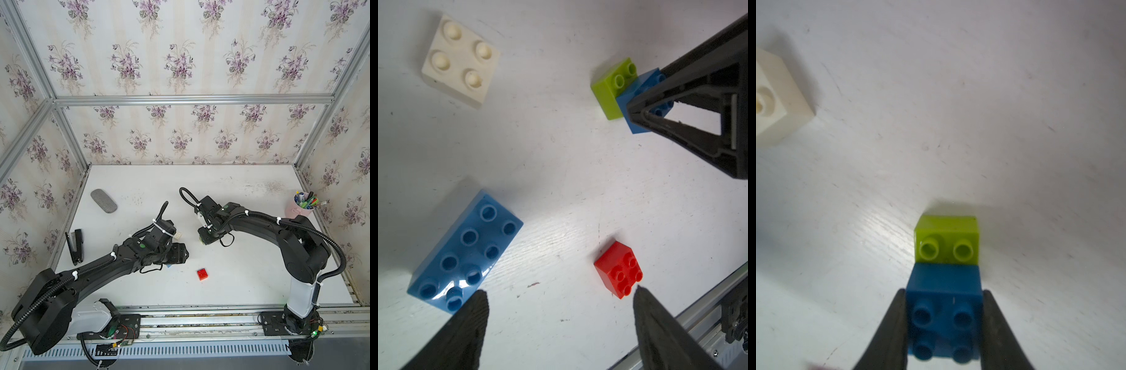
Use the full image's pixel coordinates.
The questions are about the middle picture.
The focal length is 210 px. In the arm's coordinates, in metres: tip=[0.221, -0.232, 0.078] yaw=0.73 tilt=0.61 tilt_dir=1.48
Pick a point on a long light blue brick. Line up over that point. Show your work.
Long light blue brick: pixel (466, 253)
Going straight down, the gripper lands at: (521, 249)
Offset right in the picture ≈ -0.038 m
Offset up in the picture ≈ 0.011 m
Picture right, in the arm's axes = (cos(yaw), sin(yaw)) = (cos(0.73), sin(0.73)) = (0.745, 0.667)
Picture up, in the arm's axes = (-sin(yaw), cos(yaw)) = (-0.667, 0.745)
Move = offset right × picture right + offset up × picture up = -0.038 × (0.745, 0.667) + 0.011 × (-0.667, 0.745) = (-0.036, -0.017) m
Target = tip + move = (0.221, -0.232) + (-0.036, -0.017) = (0.185, -0.249) m
Distance to move = √((-0.036)² + (-0.017)²) = 0.040 m
Lined up to begin with (within 0.02 m)? 0.040 ≥ 0.02, so no
